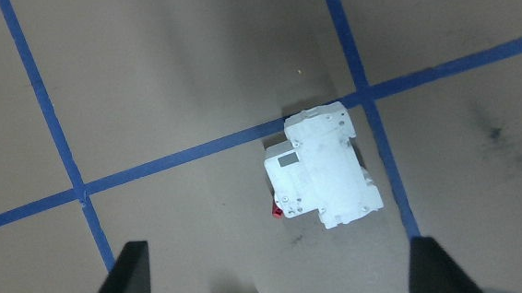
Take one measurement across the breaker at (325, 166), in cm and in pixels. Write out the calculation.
Real size ≈ 6.1 cm
Endpoints: (272, 188), (355, 155)
Size in pixels = sqrt((355 - 272)^2 + (188 - 155)^2) = 89 px
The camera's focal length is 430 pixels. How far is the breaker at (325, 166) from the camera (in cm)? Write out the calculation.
Distance from the camera = focal length * real size / size in pixels = 430 * 6.1 / 89 = 29.5 cm
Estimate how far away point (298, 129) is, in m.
0.29
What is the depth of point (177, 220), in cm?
34.1
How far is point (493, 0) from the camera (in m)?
0.30
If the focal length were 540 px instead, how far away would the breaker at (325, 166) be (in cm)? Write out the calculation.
Distance from the camera = focal length * real size / size in pixels = 540 * 6.1 / 89 = 37.0 cm
